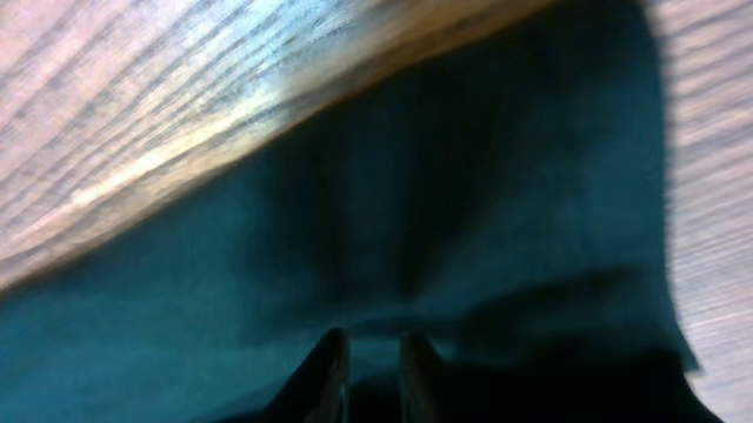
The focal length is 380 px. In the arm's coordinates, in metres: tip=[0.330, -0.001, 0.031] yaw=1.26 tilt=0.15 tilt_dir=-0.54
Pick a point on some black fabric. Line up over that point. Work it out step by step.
Black fabric: pixel (445, 215)
Spot straight below the gripper: (377, 256)
Error right in the picture: about 0.020 m
Error up in the picture: about 0.017 m
Picture right, in the arm's axes = (cos(yaw), sin(yaw)) = (cos(1.26), sin(1.26)) = (0.306, 0.952)
Picture up, in the arm's axes = (-sin(yaw), cos(yaw)) = (-0.952, 0.306)
Move = error right * picture right + error up * picture up = 0.020 * (0.306, 0.952) + 0.017 * (-0.952, 0.306) = (-0.010, 0.024) m
Target = tip + move = (0.330, -0.001) + (-0.010, 0.024) = (0.320, 0.023) m
Length of the move = sqrt((-0.010)^2 + 0.024^2) = 0.026 m
Lined up before the move (within 0.02 m)? 0.026 >= 0.02, so no
